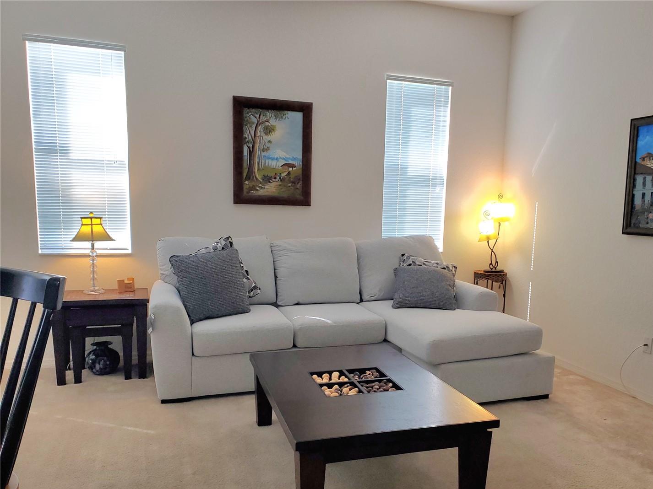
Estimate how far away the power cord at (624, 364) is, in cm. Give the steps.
Edge pixels: (643, 343), (627, 394)
Actual size ≈ 36.7 cm
Size in the image = √((643 − 627)² + (394 − 343)²) = 53 px
Focal length ≈ 550 px
Depth = focal length × actual size ÷ size in the image = 550 × 36.7 ÷ 53 = 380.8 cm
